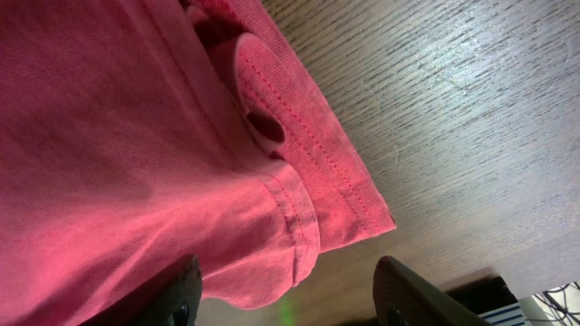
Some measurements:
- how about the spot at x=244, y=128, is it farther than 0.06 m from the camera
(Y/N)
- Y.
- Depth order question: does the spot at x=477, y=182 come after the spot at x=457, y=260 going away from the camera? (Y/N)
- N.
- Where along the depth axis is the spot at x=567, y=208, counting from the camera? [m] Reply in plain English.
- Its depth is about 0.178 m.
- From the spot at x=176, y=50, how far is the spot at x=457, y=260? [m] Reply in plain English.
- I get 0.217 m.
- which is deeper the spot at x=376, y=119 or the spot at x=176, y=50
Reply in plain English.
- I'd go with the spot at x=376, y=119.
